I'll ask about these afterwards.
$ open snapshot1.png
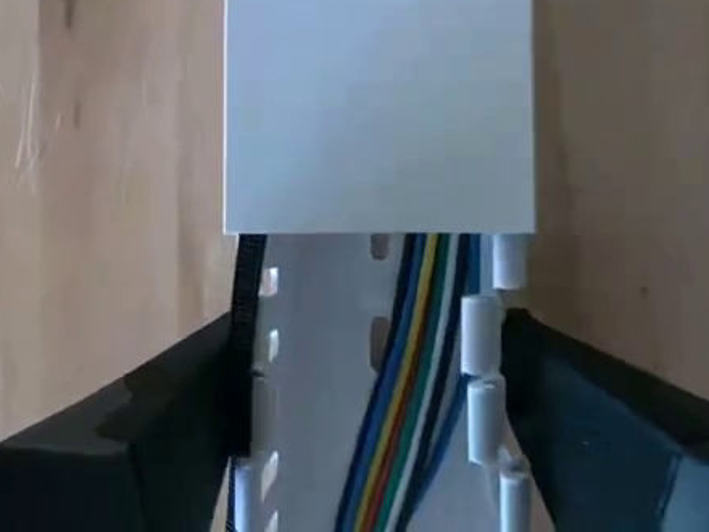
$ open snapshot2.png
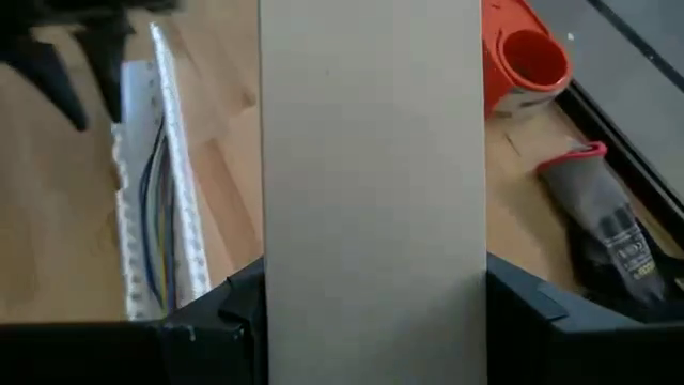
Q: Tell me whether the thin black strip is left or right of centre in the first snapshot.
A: left
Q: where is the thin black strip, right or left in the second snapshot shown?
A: right
